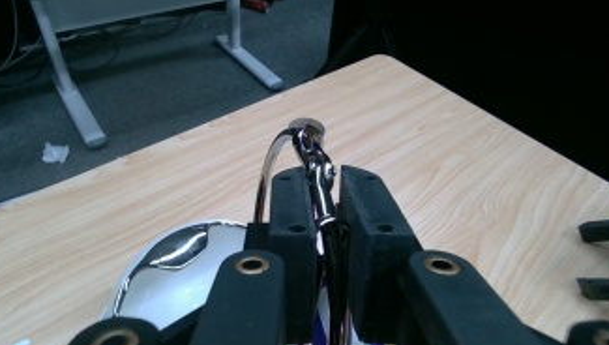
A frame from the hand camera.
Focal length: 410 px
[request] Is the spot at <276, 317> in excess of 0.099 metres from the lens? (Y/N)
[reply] N
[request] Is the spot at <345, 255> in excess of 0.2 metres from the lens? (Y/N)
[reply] N
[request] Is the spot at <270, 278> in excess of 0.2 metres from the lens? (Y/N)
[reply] N
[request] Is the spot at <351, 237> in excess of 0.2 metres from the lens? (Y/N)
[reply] N
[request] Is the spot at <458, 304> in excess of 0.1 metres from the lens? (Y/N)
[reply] N
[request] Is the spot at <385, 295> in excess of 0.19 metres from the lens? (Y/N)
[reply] N
